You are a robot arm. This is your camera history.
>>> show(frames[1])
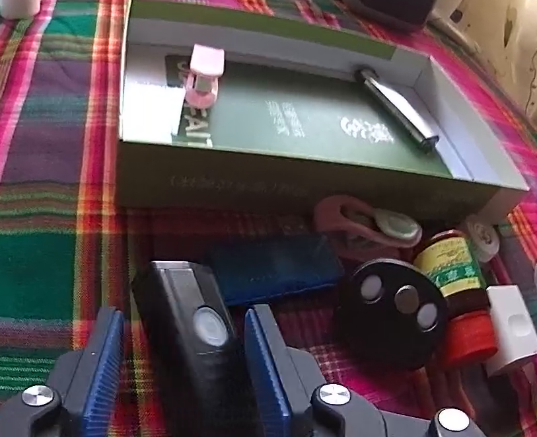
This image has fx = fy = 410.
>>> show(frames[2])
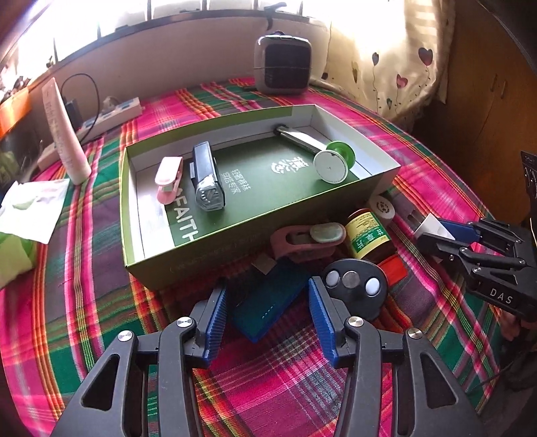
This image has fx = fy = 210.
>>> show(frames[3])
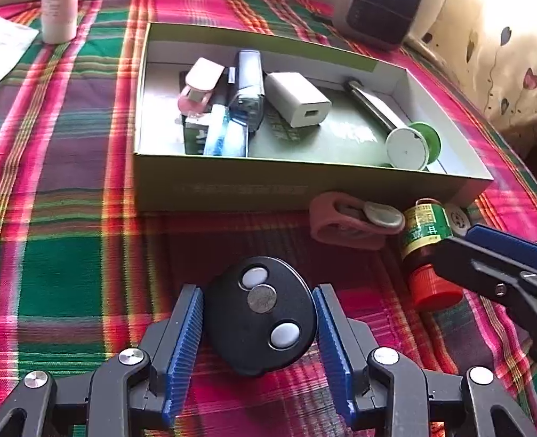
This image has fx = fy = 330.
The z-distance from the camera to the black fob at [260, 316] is 11 cm.
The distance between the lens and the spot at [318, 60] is 26 cm.
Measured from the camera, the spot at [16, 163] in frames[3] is 14 cm away.
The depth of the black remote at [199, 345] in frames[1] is 11 cm.
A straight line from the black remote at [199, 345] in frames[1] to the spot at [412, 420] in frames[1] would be 6 cm long.
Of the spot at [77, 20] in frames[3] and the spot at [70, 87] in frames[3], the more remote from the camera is the spot at [77, 20] in frames[3].
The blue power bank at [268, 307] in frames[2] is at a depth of 11 cm.
